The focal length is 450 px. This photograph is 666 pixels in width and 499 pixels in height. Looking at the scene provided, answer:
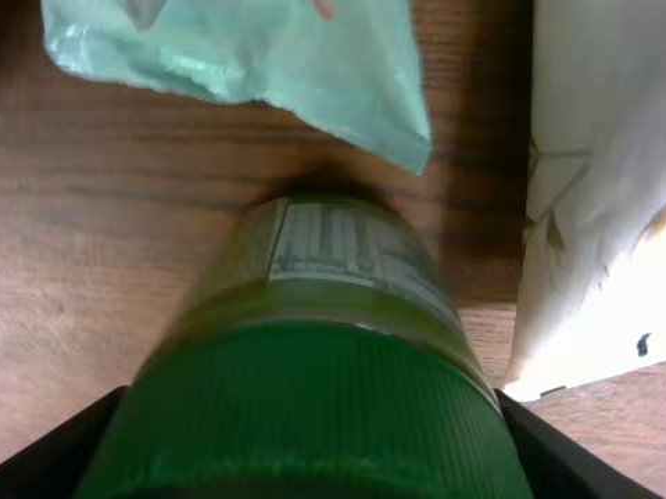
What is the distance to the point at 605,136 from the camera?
82mm

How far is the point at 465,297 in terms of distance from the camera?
5.19 inches

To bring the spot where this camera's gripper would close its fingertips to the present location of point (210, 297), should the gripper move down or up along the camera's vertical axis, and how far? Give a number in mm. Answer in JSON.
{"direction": "up", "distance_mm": 25}

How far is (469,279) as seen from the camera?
129mm

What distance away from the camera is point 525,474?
0.241 ft

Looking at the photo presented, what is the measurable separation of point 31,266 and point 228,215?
64mm

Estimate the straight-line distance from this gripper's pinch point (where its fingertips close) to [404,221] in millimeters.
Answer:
55

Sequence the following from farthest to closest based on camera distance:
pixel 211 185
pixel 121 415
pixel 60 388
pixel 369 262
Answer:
pixel 60 388, pixel 211 185, pixel 369 262, pixel 121 415

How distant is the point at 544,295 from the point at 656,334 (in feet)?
0.143

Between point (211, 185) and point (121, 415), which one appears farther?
point (211, 185)

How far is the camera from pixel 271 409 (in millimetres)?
61

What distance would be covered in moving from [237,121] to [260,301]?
53 mm

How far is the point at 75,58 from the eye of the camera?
0.095 m

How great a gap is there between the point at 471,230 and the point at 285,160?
53 millimetres

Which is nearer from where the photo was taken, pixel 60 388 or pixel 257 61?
pixel 257 61

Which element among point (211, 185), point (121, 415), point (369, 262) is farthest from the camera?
point (211, 185)

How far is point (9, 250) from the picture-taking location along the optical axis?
126 millimetres

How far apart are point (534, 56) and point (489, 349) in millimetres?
84

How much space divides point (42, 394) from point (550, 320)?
0.160 meters

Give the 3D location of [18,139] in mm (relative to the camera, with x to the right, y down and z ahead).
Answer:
(-83, -29, 112)

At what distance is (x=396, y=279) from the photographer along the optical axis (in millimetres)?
91

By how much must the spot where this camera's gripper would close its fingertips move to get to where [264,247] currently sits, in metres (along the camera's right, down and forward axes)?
(-0.008, -0.035, 0.002)

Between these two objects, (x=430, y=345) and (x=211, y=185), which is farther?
(x=211, y=185)

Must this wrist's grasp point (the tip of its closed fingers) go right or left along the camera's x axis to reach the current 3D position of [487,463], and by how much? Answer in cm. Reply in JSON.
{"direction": "right", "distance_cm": 2.9}

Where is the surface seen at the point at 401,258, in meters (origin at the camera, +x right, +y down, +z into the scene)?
(0.015, 0.002, 0.101)

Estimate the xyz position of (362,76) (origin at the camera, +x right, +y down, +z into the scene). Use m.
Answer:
(0.005, -0.028, 0.074)

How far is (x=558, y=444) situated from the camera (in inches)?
2.83
